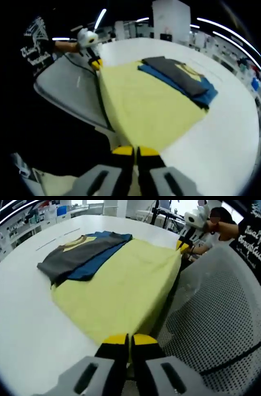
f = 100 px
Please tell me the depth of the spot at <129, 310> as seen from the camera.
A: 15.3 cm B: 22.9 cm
A

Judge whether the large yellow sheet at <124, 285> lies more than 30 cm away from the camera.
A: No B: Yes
A

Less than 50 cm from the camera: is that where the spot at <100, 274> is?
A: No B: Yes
B

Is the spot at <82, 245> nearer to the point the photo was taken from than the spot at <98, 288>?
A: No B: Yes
A

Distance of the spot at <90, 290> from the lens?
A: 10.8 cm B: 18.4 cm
B

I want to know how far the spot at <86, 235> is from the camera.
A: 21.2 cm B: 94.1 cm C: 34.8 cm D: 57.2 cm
C

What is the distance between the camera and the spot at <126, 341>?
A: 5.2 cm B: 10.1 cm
B

